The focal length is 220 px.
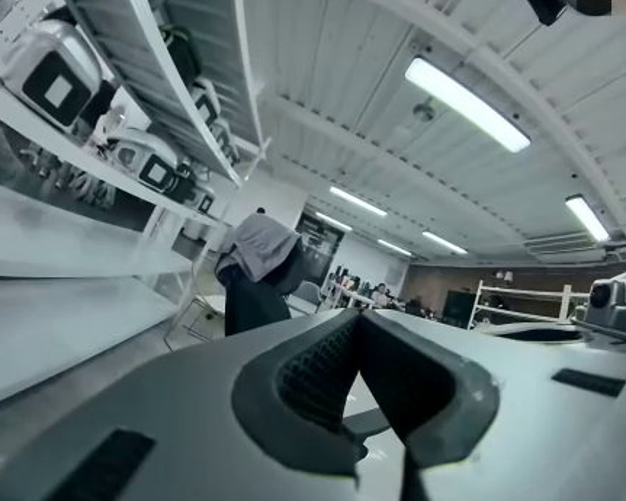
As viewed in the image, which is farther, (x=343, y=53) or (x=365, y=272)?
(x=365, y=272)

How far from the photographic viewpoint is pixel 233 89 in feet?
3.967

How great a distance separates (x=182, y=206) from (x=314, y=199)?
12.490ft

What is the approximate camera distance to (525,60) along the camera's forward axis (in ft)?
2.302

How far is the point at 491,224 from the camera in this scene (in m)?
2.893

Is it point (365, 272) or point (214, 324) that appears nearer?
point (214, 324)

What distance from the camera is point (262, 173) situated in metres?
5.056

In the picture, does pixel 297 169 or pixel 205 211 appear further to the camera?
pixel 297 169

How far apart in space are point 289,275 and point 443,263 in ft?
17.391

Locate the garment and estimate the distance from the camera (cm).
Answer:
(262, 246), 50.2 cm

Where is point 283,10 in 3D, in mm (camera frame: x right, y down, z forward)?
(-378, -2065, 1253)

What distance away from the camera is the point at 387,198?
4.041 metres

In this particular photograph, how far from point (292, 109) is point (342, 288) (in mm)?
3507

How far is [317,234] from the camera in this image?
4.984 metres

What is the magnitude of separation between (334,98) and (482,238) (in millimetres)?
3980

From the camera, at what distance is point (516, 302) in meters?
3.242

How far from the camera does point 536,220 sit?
7.589ft

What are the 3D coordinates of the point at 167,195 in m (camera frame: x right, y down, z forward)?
(-0.921, -0.304, 1.266)
